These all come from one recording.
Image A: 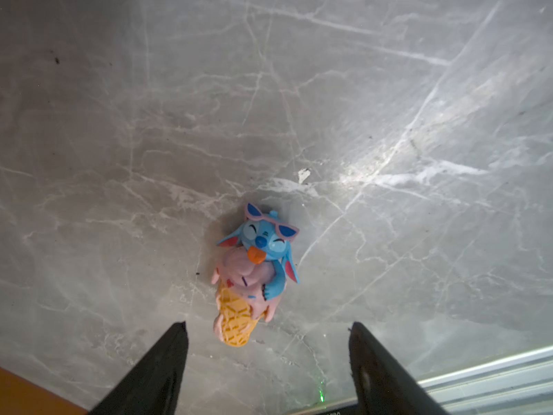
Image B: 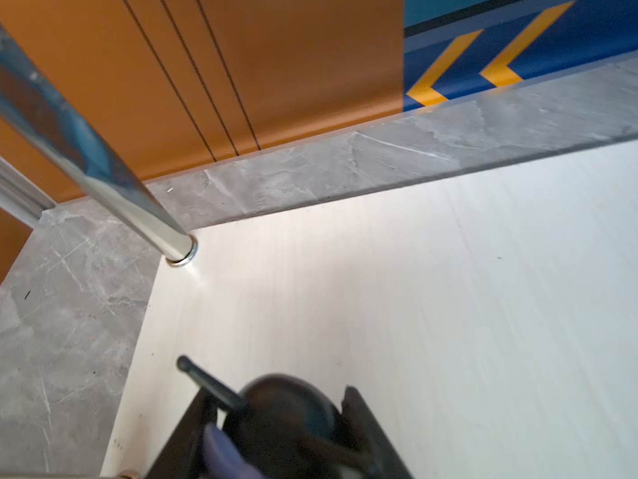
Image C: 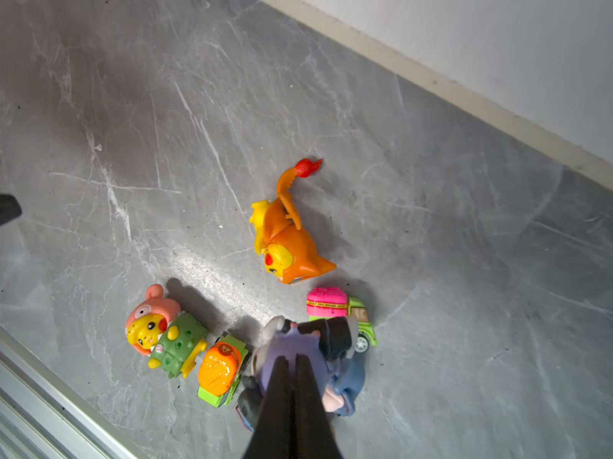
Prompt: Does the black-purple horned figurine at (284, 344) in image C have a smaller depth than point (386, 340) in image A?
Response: yes

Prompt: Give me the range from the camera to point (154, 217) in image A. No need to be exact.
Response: 14 cm

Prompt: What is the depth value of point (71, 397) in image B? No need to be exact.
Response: 27 cm

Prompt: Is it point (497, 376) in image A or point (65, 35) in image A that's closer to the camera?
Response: point (65, 35) in image A

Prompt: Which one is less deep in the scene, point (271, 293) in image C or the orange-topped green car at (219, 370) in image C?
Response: the orange-topped green car at (219, 370) in image C

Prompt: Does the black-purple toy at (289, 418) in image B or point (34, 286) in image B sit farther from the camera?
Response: point (34, 286) in image B

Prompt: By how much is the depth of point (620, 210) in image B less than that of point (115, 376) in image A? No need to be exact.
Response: 5 cm

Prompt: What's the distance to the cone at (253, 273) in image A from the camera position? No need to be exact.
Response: 12 cm

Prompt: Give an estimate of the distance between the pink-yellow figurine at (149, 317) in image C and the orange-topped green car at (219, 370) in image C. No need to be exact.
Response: 6 cm

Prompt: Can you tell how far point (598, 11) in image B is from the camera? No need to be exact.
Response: 35 cm

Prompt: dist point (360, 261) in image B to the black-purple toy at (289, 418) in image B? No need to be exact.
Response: 14 cm

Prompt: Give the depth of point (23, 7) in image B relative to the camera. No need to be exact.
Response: 27 cm

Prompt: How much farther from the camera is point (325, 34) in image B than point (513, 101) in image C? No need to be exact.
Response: 20 cm

